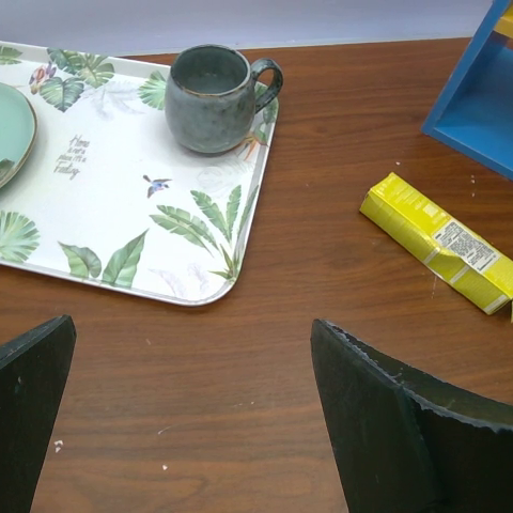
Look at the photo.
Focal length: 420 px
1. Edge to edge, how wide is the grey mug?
Somewhere near 10 cm.
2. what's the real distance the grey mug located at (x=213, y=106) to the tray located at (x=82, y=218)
17 cm or so.
